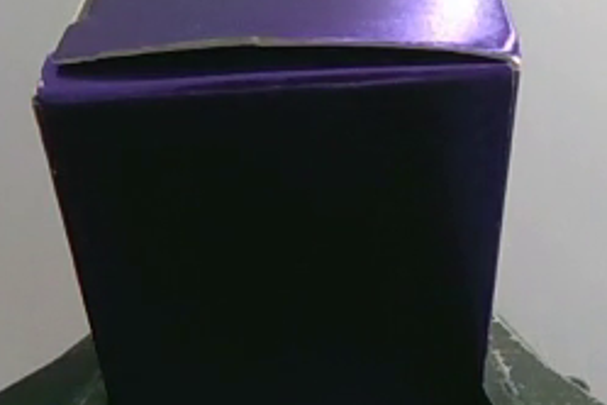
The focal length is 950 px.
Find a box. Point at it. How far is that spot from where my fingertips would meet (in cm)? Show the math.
Where the fingertips would meet: pixel (319, 314), depth ~ 14.8 cm
Box: pixel (276, 93), depth ~ 8.2 cm
Forward = object depth - fingertip depth = 8.2 - 14.8 = -6.6 cm
Right of the fingertips ~ 0.0 cm
Down from the fingertips ~ -3.0 cm
Distance = sqrt(forward**2 + right**2 + down**2) = sqrt((-6.6)**2 + 0.0**2 + (-3.0)**2) = 7.2 cm
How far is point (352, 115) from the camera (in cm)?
8.3
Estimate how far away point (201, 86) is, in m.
0.081
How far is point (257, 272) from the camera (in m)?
0.092
